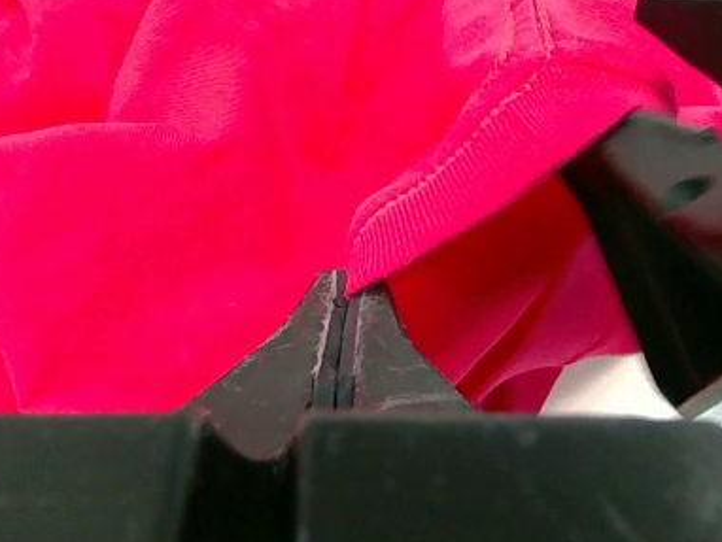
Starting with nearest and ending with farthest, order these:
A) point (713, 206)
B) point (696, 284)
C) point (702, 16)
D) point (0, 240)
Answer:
point (713, 206)
point (696, 284)
point (702, 16)
point (0, 240)

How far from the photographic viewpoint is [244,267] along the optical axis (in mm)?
248

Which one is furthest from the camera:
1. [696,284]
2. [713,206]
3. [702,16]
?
[702,16]

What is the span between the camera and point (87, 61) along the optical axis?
23.0cm

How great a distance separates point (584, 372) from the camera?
0.318 meters

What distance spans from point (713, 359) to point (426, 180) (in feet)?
0.205

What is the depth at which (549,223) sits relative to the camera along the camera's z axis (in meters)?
0.162

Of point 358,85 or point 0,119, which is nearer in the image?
point 0,119

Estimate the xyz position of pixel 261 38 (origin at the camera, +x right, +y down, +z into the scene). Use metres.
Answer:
(-0.035, -0.083, 0.260)

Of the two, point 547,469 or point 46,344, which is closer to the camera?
point 547,469

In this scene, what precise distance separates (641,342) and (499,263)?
0.034 metres

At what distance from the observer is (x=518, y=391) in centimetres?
27.3

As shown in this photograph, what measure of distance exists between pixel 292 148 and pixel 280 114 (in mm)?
13

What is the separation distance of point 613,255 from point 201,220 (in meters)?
0.137

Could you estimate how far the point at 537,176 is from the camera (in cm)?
13.8

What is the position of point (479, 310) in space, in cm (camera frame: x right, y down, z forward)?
(2.7, 0.9, 16.9)

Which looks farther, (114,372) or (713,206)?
(114,372)

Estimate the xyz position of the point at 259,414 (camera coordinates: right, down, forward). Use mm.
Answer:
(-11, 15, 82)

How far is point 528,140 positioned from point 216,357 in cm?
14.1

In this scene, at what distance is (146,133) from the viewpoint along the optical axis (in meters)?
0.228

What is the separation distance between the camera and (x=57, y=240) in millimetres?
219

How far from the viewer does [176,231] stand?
0.771 ft

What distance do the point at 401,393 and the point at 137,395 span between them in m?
0.165
